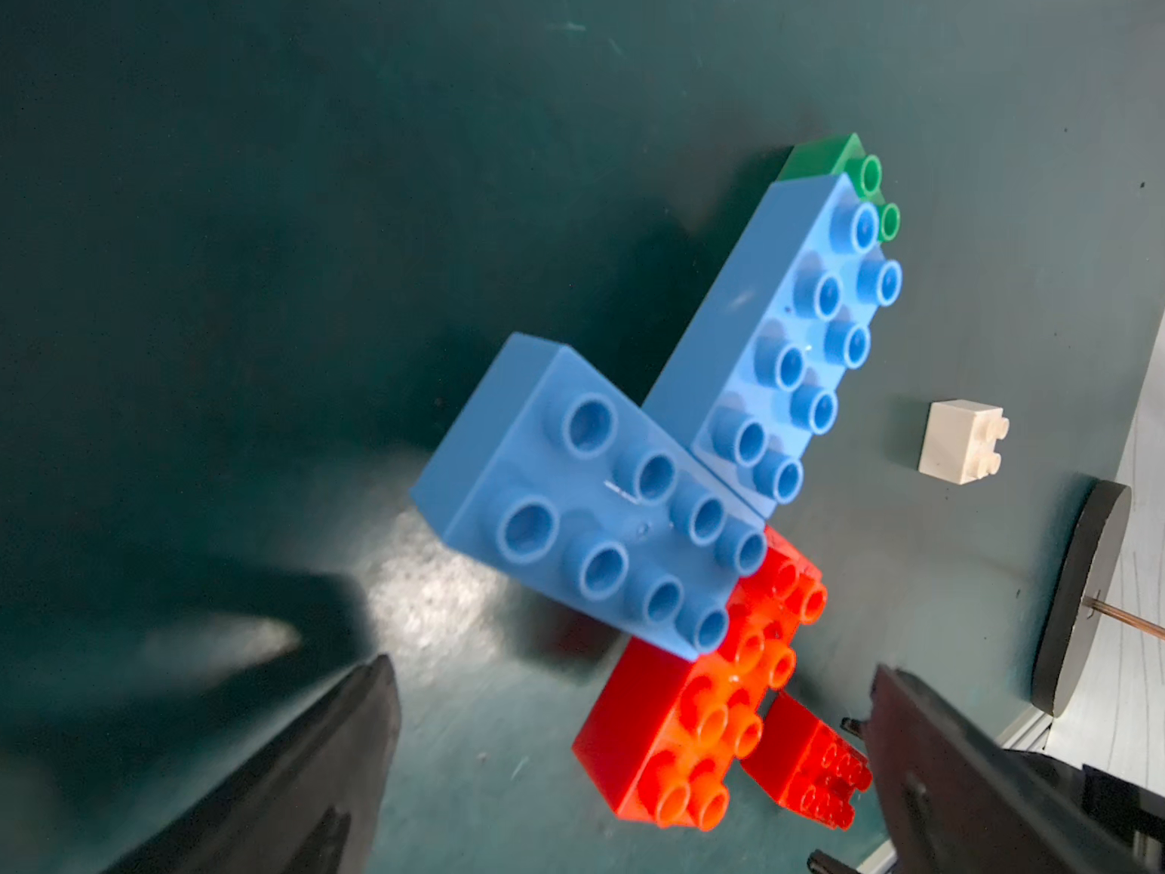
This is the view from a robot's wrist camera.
> Jaw opening for the small white brick at (x=966, y=425)? Use cm. Answer in a sentence.
It's about 3.1 cm across.
> Distance from camera: which is greater, the blue brick at (x=559, y=488) or the small white brick at (x=966, y=425)? Answer in a sentence.
The more distant is the small white brick.
> Any idea how far the blue brick at (x=559, y=488) is from the small white brick at (x=966, y=425)? Use cm. Answer in a sentence.
The distance is about 21.5 cm.
